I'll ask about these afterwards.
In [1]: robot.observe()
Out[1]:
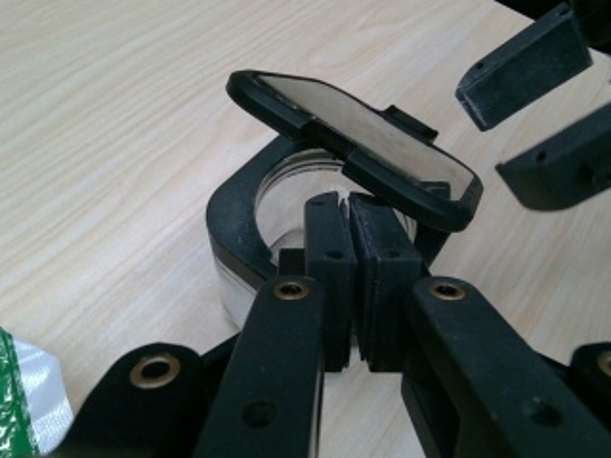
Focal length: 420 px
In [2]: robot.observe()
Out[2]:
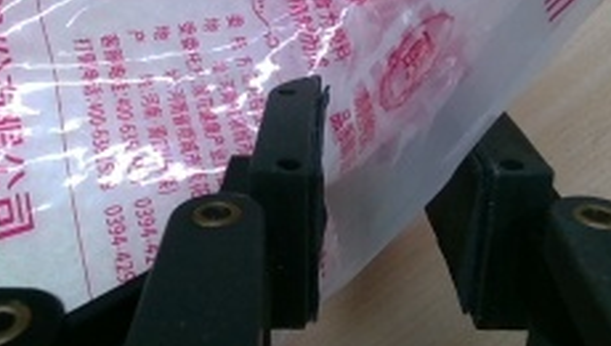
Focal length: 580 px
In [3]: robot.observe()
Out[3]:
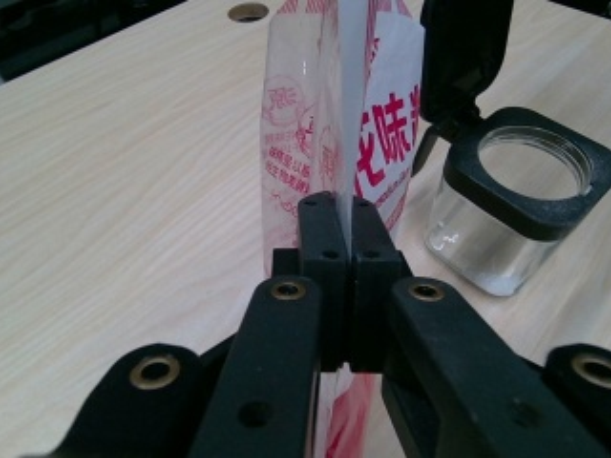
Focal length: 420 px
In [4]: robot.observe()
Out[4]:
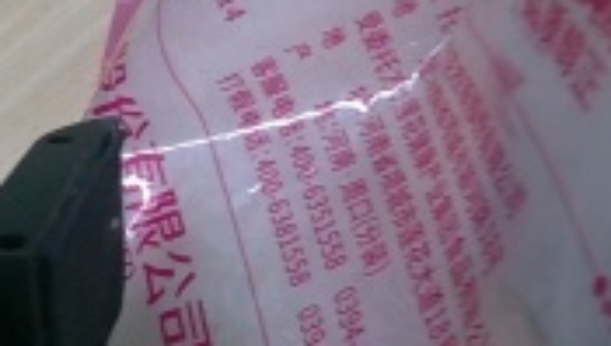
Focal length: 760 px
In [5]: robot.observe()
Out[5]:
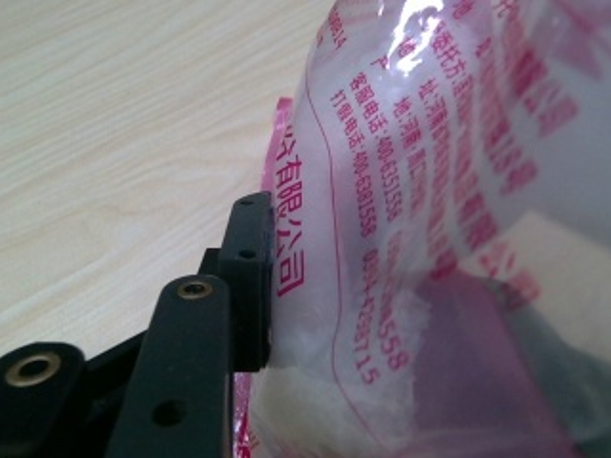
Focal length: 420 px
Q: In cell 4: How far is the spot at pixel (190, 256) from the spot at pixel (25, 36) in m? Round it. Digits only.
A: 0.11
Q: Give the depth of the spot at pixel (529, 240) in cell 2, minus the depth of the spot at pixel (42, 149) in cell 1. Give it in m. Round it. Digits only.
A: -0.17
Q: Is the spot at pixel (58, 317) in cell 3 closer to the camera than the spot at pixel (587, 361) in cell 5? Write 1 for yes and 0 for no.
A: 0
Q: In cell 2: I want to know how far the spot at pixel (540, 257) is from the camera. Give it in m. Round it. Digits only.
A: 0.08
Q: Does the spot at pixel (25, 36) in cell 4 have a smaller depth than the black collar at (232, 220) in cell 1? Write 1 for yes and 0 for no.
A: 0
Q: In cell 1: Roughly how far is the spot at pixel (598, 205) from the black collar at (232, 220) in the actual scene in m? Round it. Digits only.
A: 0.26
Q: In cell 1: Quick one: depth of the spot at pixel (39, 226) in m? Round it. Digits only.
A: 0.22
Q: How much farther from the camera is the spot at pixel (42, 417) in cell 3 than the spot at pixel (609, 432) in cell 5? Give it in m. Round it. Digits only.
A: 0.14
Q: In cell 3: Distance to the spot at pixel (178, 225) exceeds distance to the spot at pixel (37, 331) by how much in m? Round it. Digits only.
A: 0.05
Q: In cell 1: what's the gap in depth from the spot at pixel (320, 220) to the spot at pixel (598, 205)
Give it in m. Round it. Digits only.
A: 0.18
